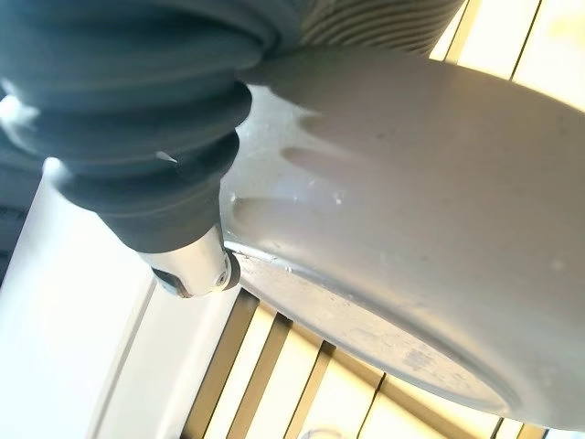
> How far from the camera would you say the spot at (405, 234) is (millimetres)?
Approx. 71 millimetres.
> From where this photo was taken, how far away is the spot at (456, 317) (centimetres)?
Approx. 7 centimetres.
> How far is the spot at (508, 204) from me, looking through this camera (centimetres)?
Approx. 6 centimetres.
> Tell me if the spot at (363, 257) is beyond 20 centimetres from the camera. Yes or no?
No.
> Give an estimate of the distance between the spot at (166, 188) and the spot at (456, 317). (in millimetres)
Approx. 80 millimetres.
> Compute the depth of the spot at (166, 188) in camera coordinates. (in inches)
Approx. 3 inches.
